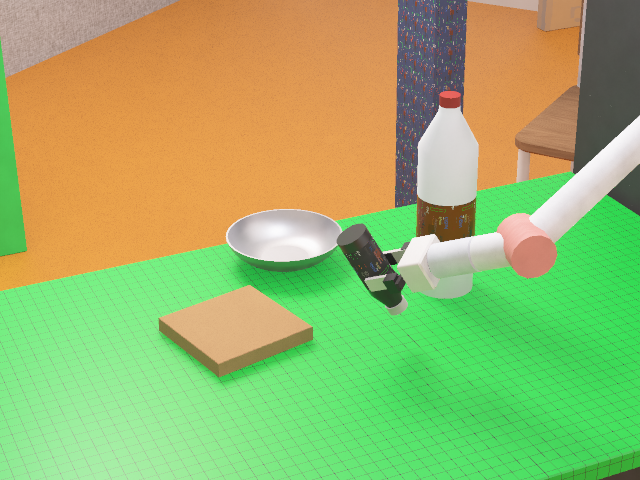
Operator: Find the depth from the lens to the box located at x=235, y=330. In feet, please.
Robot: 6.2
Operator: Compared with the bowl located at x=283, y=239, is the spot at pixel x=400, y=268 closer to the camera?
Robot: yes
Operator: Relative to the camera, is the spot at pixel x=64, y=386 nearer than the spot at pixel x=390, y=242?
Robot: yes
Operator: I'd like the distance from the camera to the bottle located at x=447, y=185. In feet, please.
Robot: 6.3
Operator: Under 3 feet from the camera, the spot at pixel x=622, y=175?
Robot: no
